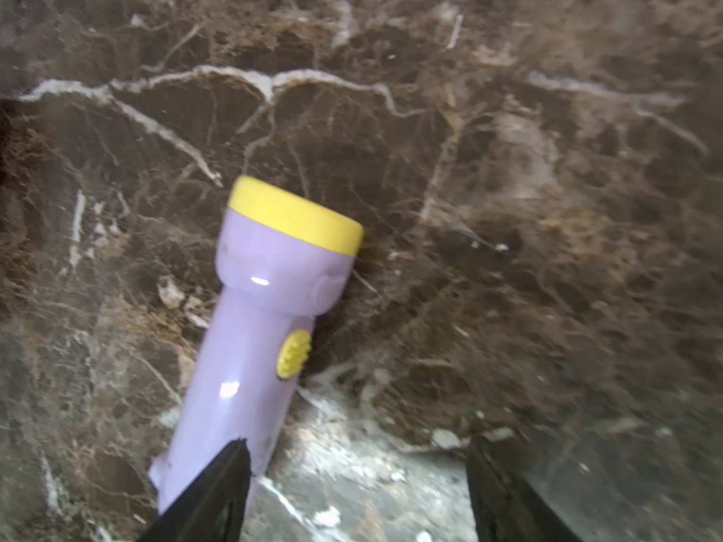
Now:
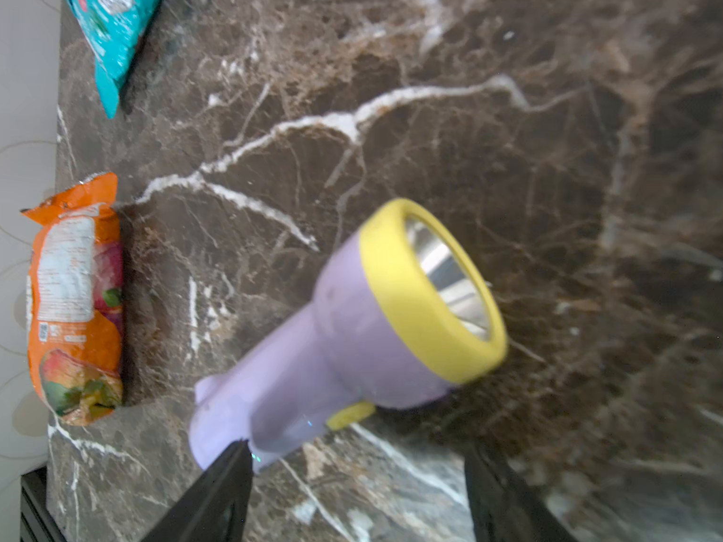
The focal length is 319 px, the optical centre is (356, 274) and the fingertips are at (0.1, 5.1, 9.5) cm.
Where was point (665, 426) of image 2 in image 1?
[436, 337]
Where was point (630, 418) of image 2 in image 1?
[419, 331]
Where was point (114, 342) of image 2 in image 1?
out of view
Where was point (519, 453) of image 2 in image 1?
[350, 357]
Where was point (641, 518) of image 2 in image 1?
[414, 396]
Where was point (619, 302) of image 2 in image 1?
[425, 255]
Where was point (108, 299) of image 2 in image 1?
out of view
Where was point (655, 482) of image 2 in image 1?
[425, 373]
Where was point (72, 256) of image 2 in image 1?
out of view
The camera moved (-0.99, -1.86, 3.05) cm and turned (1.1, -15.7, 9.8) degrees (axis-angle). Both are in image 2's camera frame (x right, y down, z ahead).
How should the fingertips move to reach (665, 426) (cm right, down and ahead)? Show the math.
Match in image 1: (436, 337)
Lens distortion: small
Corrected for the turn = (436, 337) rotated by (-1.1, 15.7, -9.8) degrees = (551, 327)
Shift in x = 551 - 665 = -114 px
Pixels from centre = 551 - 356 = 195 px
Depth = (focal length * move right - pixels from centre * move ahead) / shift = (319 * (-0.99) - 195 * 3.05) / (-114) = (-315.81 - 594.75) / (-114) = -910.56 / (-114) = 8.0 cm
Right of the camera: about 7.8 cm
Down from the camera: about 3.6 cm
From the fingertips = (right, down, depth) - fingertips = (7.8, 3.6, 8.0) - (0.1, 5.1, 9.5) = (7.7, -1.5, -1.5) cm
If I closed now, would that point be between the fingertips? no
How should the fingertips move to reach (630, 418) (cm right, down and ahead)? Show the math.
Match in image 1: (419, 331)
Lens distortion: small
Corrected for the turn = (419, 331) rotated by (-1.1, 15.7, -9.8) degrees = (528, 323)
Shift in x = 528 - 630 = -102 px
Pixels from centre = 528 - 356 = 172 px
Depth = (focal length * move right - pixels from centre * move ahead) / shift = (319 * (-0.99) - 172 * 3.05) / (-102) = (-315.81 - 524.6) / (-102) = -840.41 / (-102) = 8.2 cm
Right of the camera: about 7.1 cm
Down from the camera: about 3.5 cm
From the fingertips = (right, down, depth) - fingertips = (7.1, 3.5, 8.2) - (0.1, 5.1, 9.5) = (7.0, -1.6, -1.3) cm
If I closed now, would that point be between the fingertips? no
